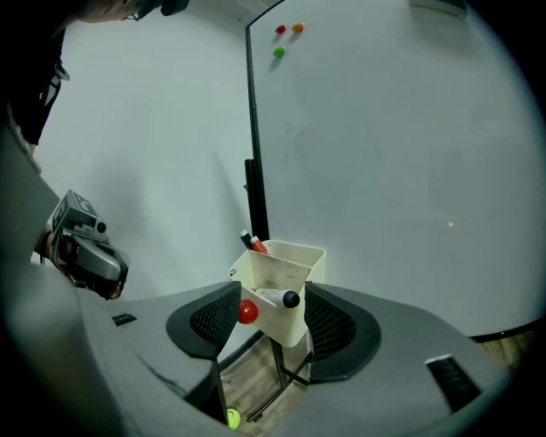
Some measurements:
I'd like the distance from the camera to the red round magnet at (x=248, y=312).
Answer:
12.8 cm.
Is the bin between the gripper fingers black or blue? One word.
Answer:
White
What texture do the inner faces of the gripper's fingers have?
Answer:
They have a fine, grid-like bumpy texture.
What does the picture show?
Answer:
A gripper with two dark fingers reaches toward a white bin of markers beside a whiteboard with small colored magnets, while part of a person and another device are visible on the left.
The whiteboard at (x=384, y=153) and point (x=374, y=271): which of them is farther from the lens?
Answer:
Point (x=374, y=271).
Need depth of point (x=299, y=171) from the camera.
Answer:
18.7 cm.
